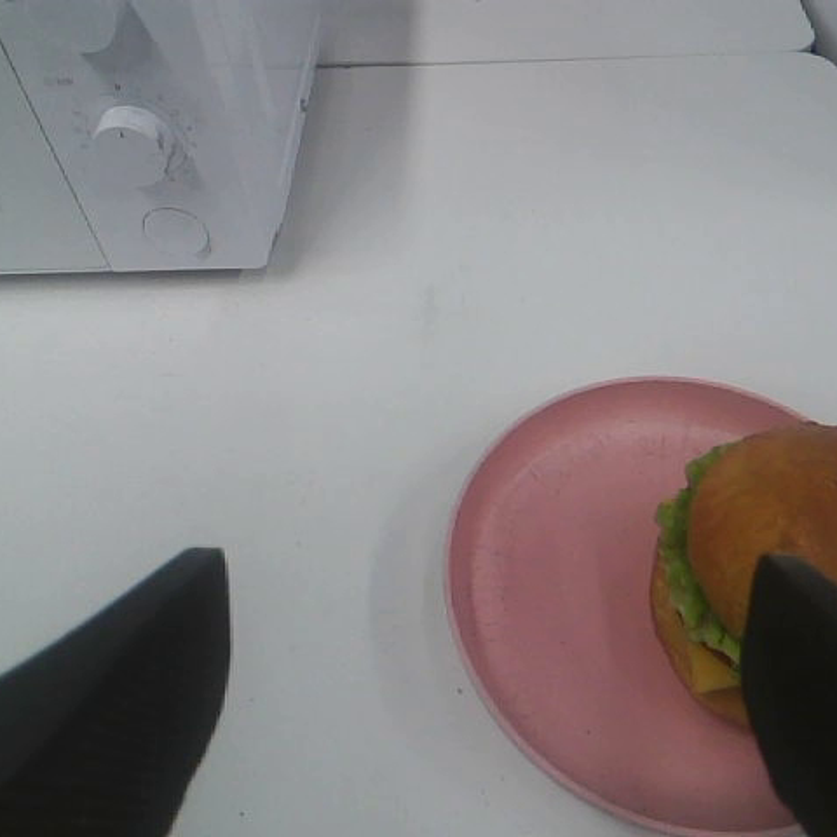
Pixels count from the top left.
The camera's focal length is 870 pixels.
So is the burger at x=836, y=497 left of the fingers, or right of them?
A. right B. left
A
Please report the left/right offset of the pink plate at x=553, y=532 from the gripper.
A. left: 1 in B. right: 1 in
B
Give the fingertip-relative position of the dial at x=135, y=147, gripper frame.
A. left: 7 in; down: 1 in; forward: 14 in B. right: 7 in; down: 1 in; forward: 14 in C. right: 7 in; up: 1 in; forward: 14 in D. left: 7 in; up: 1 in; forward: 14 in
D
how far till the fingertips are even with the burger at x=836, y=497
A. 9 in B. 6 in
B
